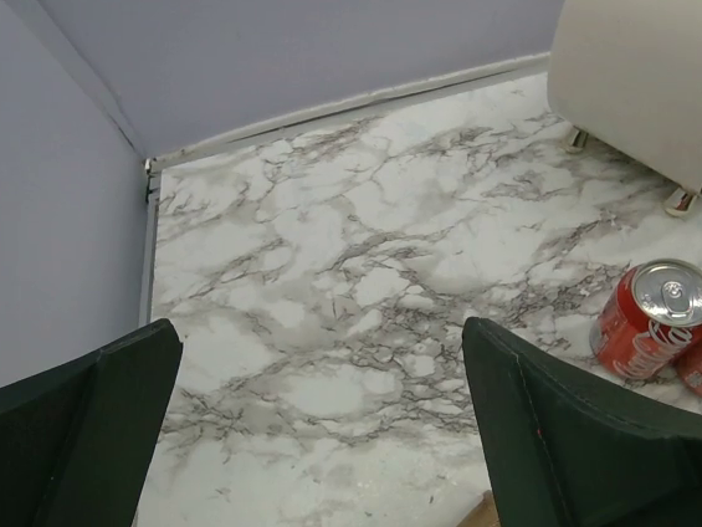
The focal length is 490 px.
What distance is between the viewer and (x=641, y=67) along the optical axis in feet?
1.27

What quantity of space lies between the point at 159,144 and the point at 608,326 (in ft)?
2.01

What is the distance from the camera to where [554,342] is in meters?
0.46

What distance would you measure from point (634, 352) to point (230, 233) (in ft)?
1.44

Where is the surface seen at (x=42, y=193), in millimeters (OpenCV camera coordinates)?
(-310, -71, 481)

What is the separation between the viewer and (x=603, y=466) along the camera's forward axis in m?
0.07

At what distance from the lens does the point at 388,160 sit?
1.975 ft

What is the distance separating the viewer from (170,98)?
2.094 feet

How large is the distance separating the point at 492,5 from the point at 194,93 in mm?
392

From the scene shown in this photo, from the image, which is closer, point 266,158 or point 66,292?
point 66,292

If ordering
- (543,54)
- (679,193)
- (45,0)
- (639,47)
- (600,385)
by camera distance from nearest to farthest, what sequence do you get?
1. (600,385)
2. (639,47)
3. (679,193)
4. (45,0)
5. (543,54)

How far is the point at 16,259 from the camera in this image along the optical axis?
42.9cm

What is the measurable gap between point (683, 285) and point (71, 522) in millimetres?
386

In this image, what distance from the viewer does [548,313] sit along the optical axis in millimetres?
470

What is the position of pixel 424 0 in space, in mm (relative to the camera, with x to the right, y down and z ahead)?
(87, -311, 576)

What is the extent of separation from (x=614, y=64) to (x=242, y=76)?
427 millimetres

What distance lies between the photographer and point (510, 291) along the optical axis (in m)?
0.49

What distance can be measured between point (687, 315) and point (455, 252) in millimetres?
228

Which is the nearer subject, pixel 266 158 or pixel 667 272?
pixel 667 272

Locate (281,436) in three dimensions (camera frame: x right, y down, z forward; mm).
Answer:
(-67, 165, 462)

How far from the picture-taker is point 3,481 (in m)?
0.07

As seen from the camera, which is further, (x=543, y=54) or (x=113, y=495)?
(x=543, y=54)

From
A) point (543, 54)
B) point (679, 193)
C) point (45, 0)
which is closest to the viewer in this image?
point (679, 193)
